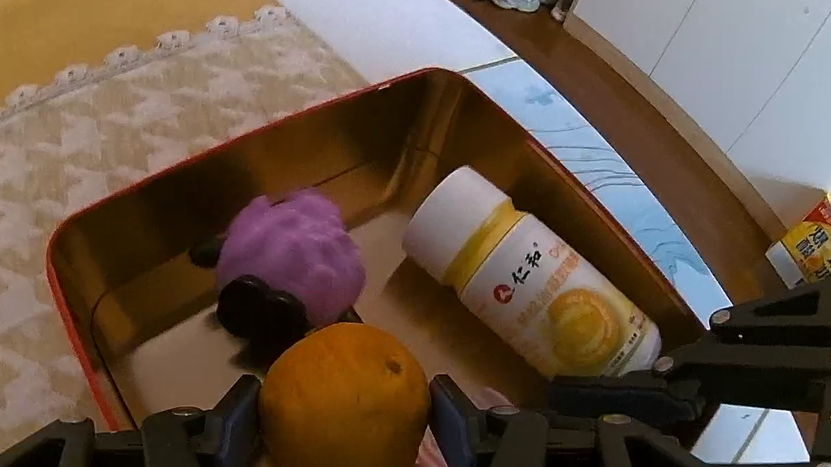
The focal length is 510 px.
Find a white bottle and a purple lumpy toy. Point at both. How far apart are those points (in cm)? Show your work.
White bottle: at (507, 267), depth ≈ 17.6 cm
Purple lumpy toy: at (295, 245), depth ≈ 16.4 cm
Gap in the image plane ≈ 7.4 cm
Depth gap = 17.6 − 16.4 = 1.2 cm
Straight-line distance = √(gap in the image plane² + depth gap²) = √(7.4² + 1.2²) = 7.5 cm
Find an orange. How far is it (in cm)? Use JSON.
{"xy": [344, 405], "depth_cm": 12.7}
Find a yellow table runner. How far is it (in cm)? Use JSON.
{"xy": [11, 39], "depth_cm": 28.4}
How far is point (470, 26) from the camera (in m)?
0.347
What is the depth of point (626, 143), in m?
1.427
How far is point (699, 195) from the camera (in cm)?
137.0
